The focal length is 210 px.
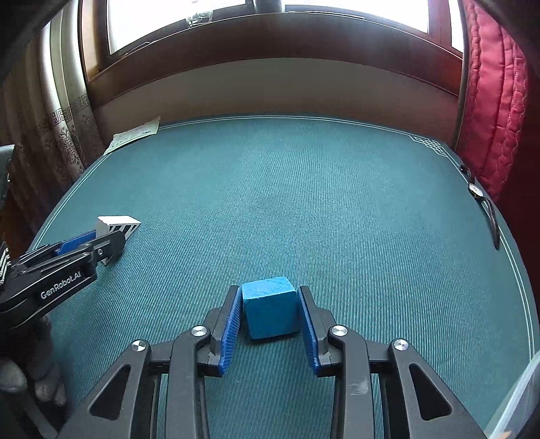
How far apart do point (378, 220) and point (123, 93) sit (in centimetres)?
67.6

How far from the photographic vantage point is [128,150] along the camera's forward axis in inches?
12.58

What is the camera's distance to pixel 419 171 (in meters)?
0.224

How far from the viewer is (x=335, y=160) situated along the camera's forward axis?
0.772ft

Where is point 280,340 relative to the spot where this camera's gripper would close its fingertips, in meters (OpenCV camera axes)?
(0.004, 0.025, -0.014)

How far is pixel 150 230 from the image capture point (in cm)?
17.8

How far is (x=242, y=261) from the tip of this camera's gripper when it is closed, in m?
0.037

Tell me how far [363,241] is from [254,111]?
388 mm

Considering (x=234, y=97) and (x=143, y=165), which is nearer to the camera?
(x=143, y=165)

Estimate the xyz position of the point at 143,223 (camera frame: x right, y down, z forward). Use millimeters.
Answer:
(-132, -15, 186)

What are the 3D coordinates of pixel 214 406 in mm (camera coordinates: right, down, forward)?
(-34, 98, 88)

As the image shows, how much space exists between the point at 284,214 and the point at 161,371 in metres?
0.150

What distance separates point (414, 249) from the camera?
14.9 cm

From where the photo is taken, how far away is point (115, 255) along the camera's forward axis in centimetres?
16.0

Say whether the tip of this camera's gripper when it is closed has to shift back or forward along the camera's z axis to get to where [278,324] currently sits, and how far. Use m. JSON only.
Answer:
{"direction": "back", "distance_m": 0.019}

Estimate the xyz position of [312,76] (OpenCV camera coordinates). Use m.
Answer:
(0.084, -0.329, 0.325)

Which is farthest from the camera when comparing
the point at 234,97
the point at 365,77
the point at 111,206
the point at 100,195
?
the point at 234,97

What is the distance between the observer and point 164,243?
0.547 ft

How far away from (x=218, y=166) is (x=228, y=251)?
129 millimetres

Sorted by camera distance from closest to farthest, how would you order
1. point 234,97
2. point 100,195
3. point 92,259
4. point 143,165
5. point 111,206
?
point 92,259 → point 111,206 → point 100,195 → point 143,165 → point 234,97

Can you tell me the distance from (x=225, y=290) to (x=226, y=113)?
1.398 ft

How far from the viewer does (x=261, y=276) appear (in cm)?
14.4

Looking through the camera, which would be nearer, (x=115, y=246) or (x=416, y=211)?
(x=115, y=246)

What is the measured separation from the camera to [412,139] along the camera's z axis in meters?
0.292

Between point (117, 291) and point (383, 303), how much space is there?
0.208 meters

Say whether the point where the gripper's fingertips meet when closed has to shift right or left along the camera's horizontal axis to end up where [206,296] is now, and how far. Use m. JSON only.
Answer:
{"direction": "left", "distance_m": 0.047}

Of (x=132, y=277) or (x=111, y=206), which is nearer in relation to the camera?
(x=132, y=277)
